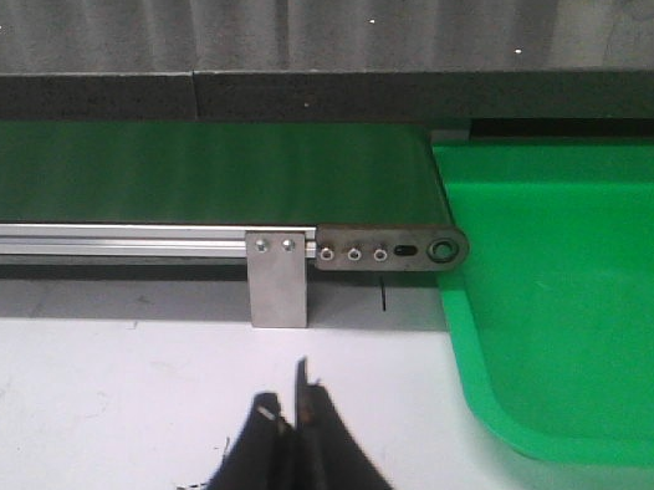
Question: how far do the fingers have to go forward to get to the green tray at 558,309
Measure in m.
Answer: 0.246 metres.

Question: lateral offset of the green tray at 558,309 from the gripper fingers (m)?
Answer: I'd say 0.164 metres right.

